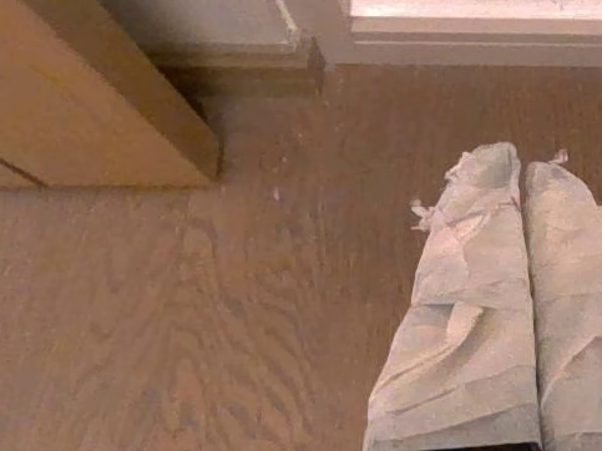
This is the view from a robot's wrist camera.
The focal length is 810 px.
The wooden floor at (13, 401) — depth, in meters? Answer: About 0.721 meters.
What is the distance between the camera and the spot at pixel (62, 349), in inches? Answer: It's about 28.5 inches away.
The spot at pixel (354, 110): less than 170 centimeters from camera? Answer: Yes
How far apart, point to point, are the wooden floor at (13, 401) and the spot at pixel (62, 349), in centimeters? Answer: My estimate is 5.7 centimeters.
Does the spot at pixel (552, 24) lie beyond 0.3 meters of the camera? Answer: Yes
